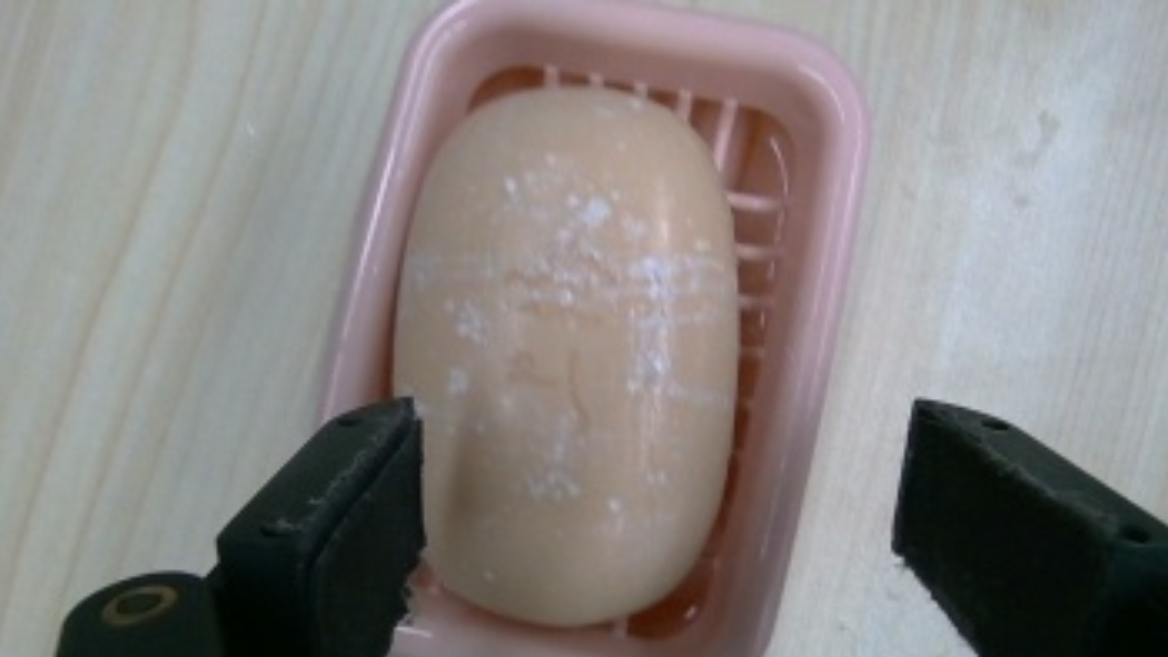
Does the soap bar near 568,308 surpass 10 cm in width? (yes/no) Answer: No
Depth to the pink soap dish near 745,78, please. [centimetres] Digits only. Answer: 13.0
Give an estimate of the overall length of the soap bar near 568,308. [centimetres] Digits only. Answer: 8.9
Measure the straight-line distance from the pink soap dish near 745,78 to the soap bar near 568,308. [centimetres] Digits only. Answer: 5.7
